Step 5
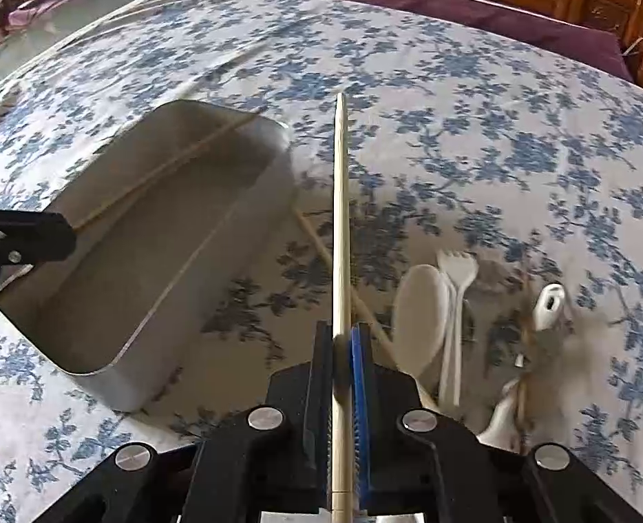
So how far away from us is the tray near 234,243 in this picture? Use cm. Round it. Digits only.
24
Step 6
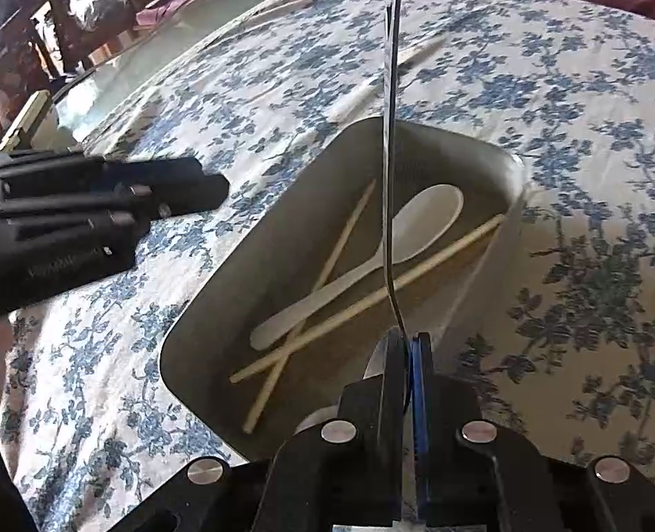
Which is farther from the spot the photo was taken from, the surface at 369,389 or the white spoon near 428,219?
white spoon near 428,219
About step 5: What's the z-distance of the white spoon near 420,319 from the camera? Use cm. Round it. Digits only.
24
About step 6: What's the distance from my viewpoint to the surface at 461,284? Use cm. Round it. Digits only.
24
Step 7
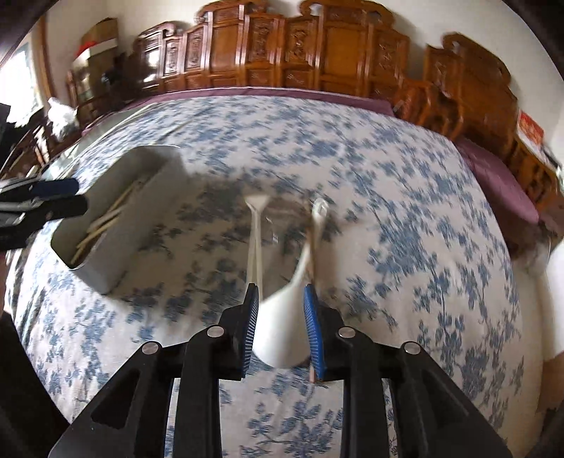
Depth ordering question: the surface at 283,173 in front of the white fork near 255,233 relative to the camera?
nope
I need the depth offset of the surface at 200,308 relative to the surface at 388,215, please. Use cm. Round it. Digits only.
-7
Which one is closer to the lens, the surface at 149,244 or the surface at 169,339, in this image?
surface at 169,339
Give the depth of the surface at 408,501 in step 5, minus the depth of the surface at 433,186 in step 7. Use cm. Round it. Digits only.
-22
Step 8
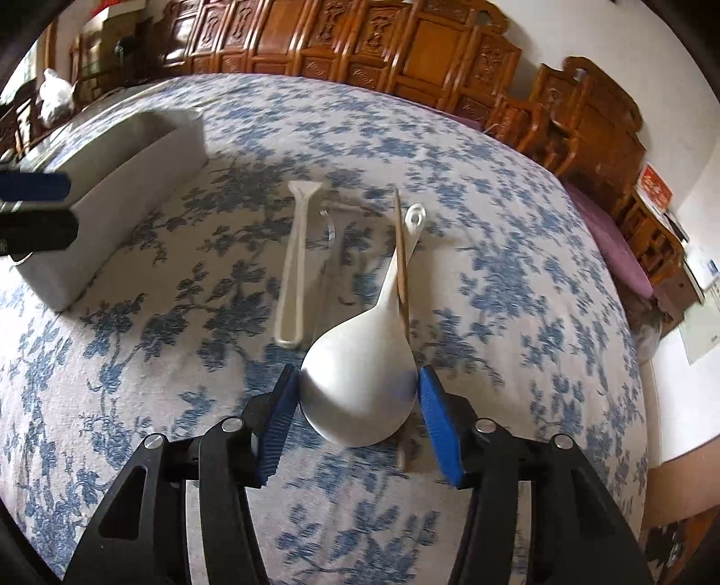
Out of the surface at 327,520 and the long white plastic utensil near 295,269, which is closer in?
surface at 327,520
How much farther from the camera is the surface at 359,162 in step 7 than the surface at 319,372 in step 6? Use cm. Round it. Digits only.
8
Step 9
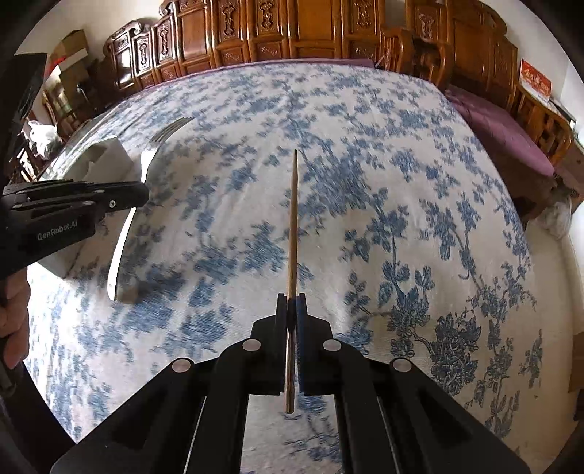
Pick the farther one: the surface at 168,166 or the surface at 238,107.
surface at 238,107
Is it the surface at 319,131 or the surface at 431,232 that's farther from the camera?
surface at 319,131
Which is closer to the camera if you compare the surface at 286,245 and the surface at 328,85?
surface at 286,245
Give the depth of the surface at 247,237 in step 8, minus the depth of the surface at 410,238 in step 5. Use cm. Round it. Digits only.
-11
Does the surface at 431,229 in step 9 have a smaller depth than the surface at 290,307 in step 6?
yep
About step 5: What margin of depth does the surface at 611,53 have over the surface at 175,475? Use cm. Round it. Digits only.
69
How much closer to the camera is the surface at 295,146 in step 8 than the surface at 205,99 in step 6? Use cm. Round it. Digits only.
21
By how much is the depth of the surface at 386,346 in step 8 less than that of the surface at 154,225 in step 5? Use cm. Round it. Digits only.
19
